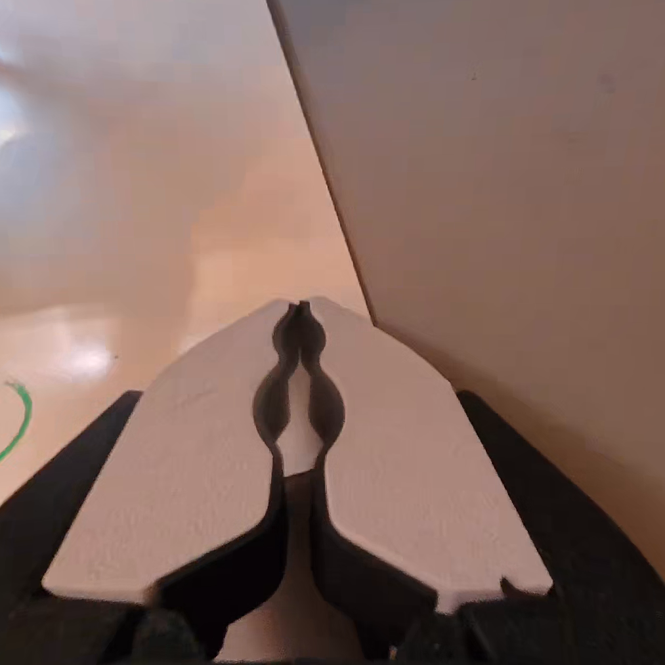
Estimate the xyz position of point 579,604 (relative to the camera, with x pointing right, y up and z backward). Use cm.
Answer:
(2.9, -3.2, -6.4)

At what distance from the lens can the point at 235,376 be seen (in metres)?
0.098

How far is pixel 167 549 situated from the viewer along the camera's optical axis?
66 millimetres

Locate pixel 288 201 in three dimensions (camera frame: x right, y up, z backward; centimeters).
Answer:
(-1.4, 3.8, -15.4)

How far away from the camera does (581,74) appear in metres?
0.148

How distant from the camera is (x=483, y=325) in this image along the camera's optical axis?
141mm

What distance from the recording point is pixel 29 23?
17.9cm

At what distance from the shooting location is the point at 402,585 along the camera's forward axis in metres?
0.065

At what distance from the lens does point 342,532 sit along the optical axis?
0.230 feet

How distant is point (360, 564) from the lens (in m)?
0.068

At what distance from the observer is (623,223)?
14.0 centimetres
